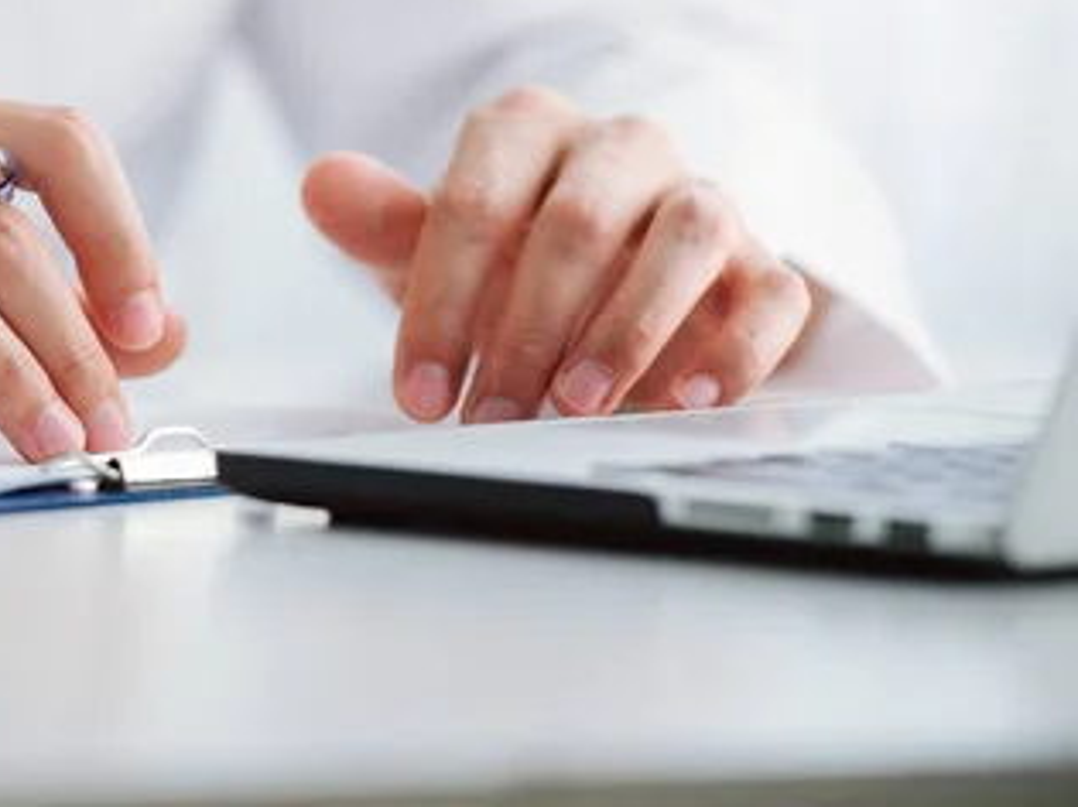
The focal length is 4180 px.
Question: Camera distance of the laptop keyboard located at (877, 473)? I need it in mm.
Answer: 930

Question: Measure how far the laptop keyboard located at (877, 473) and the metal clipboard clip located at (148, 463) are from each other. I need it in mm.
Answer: 188

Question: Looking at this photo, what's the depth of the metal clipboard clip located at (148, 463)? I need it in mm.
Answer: 1029

